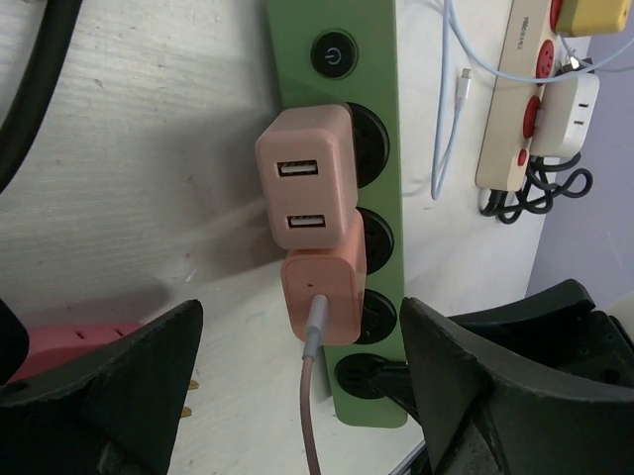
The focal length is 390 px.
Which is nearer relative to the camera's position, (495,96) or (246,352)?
(246,352)

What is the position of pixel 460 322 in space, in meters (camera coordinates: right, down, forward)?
(0.084, 0.050, 0.237)

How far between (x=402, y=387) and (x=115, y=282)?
0.150 m

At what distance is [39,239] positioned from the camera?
11.7cm

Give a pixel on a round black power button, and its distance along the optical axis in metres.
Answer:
[336,54], 0.140 metres

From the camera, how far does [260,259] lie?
0.609 ft

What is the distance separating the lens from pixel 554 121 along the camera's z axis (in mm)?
308

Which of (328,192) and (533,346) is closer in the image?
(328,192)

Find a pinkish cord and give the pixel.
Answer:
[305, 398]

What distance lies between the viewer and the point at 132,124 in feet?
0.422

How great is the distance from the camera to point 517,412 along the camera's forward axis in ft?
0.207

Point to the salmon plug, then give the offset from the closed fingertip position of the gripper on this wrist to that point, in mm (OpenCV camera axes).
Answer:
[322,291], offset (8, -6, -9)

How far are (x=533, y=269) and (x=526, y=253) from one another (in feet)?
0.388

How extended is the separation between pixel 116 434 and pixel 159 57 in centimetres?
11.5

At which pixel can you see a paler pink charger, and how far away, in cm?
(308, 178), 12.1 cm

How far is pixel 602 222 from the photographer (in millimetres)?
592

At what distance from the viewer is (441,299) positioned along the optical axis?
1.204 feet

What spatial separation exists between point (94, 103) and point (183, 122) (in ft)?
0.098

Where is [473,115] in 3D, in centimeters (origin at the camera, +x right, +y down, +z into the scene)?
(12.4, -10.4, 31.7)

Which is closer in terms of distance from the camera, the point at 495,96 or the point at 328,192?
the point at 328,192

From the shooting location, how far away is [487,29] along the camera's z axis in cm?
29.9
